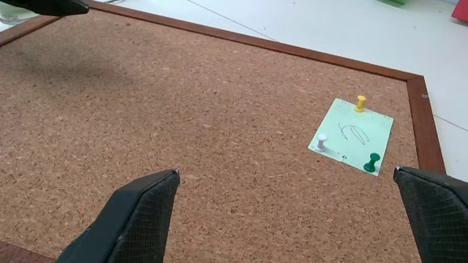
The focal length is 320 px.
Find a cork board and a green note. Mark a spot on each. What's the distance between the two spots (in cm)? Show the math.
Cork board: at (289, 251), depth ≈ 16.5 cm
Green note: at (355, 134), depth ≈ 24.3 cm
Gap in the image plane ≈ 8.7 cm
Depth gap = 24.3 - 16.5 = 7.8 cm
Straight-line distance = √(gap in the image plane² + depth gap²) = √(8.7² + 7.8²) = 11.7 cm
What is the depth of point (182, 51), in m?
0.308
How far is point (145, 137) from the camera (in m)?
0.215
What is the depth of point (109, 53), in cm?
29.5
